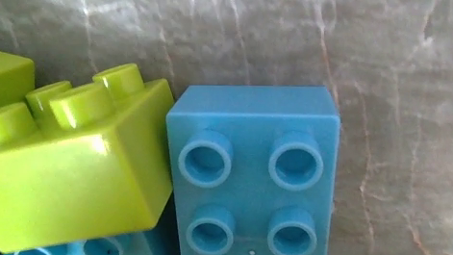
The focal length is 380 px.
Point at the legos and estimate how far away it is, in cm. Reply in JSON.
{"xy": [257, 202], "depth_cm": 7.5}
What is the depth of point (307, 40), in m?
0.079
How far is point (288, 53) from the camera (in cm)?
8.1
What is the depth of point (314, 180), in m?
0.068
